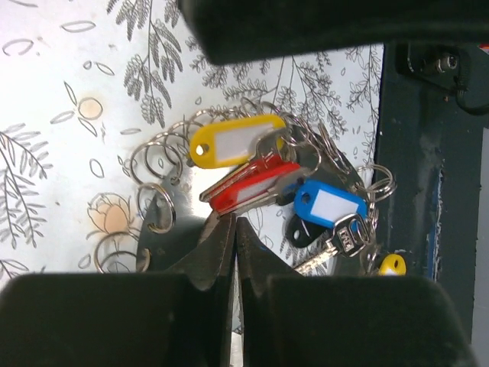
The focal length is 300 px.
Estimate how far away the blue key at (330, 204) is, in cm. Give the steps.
Actual span ≈ 2.2 cm
Edges: (323, 225), (337, 188)
Span in pixels = sqrt((337 - 323)^2 + (225 - 188)^2) = 40 px
Depth = focal length * actual span / span in pixels = 300 * 2.2 / 40 = 16.5 cm
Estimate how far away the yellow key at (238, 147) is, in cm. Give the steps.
Actual span ≈ 2.1 cm
Edges: (234, 120), (241, 163)
Span in pixels = sqrt((241 - 234)^2 + (163 - 120)^2) = 44 px
Depth = focal length * actual span / span in pixels = 300 * 2.1 / 44 = 14.3 cm
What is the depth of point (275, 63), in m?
0.166
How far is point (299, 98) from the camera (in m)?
0.172
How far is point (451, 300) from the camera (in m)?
0.229
